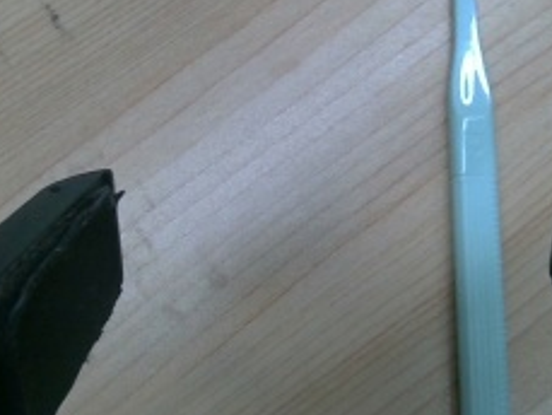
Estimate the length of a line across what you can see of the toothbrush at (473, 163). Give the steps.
Real span ≈ 1.2 cm
Edges: (451, 165), (495, 163)
Span in pixels = √((495 − 451)² + (165 − 163)²) = 44 px
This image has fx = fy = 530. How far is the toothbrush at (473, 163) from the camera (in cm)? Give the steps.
Depth = focal length × real span ÷ span in pixels = 530 × 1.2 ÷ 44 = 14.5 cm
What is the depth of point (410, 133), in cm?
15.9
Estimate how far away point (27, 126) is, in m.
0.17
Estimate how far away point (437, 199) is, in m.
0.15
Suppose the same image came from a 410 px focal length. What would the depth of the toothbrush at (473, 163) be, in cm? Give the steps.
Depth = focal length × real span ÷ span in pixels = 410 × 1.2 ÷ 44 = 11.2 cm
